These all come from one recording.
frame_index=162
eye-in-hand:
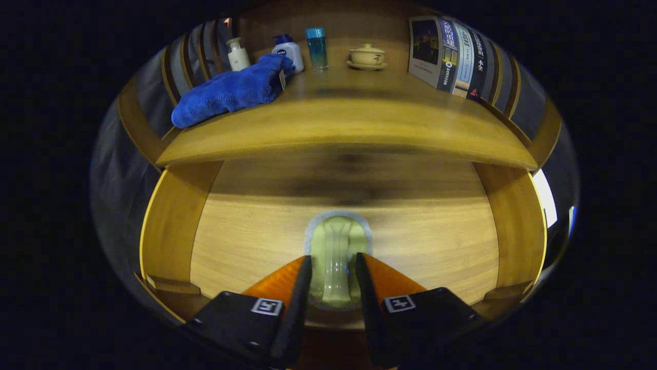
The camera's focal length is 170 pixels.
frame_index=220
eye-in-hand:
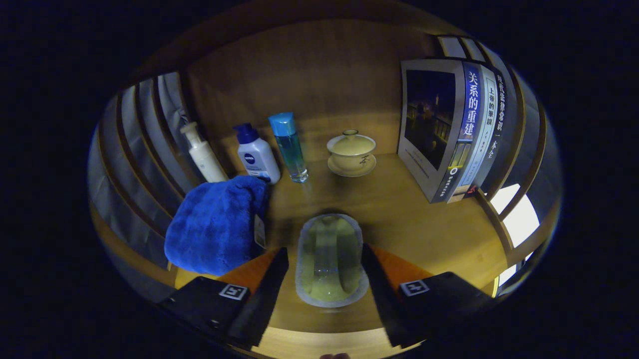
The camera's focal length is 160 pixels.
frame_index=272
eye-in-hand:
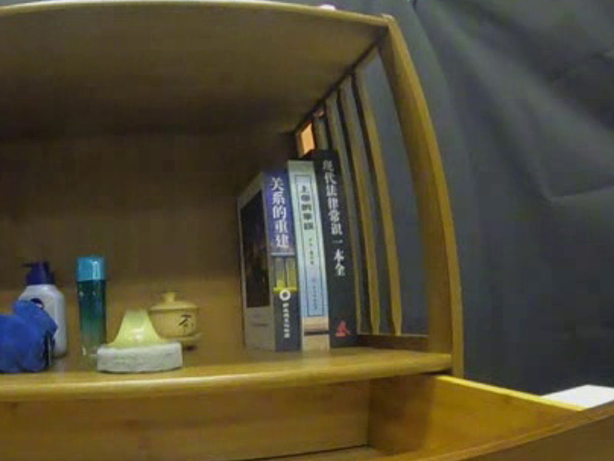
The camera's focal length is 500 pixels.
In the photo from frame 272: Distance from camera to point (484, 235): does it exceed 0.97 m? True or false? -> true
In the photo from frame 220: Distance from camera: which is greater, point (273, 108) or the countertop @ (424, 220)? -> point (273, 108)
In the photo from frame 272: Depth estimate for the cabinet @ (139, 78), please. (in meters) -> 0.611
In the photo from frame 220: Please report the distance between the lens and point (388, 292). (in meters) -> 0.073
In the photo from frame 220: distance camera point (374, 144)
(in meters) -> 0.305
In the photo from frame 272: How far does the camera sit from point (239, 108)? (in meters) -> 0.749
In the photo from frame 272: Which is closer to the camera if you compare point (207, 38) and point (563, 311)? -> point (207, 38)
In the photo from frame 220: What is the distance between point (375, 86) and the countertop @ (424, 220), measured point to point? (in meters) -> 0.308
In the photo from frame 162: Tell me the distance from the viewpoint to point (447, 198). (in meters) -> 0.212
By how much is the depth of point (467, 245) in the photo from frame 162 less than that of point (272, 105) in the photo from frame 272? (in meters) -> 0.586
